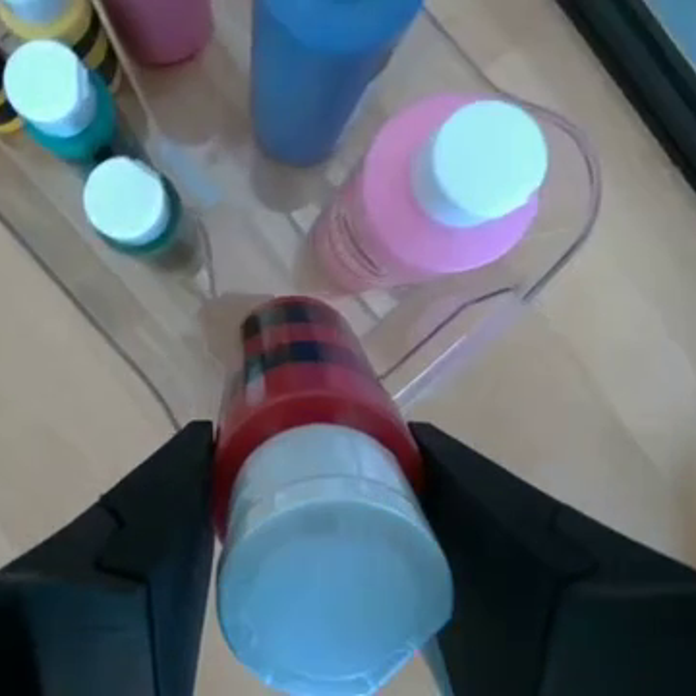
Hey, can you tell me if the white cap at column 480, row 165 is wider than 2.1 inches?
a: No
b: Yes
a
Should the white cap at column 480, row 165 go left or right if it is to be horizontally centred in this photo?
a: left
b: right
a
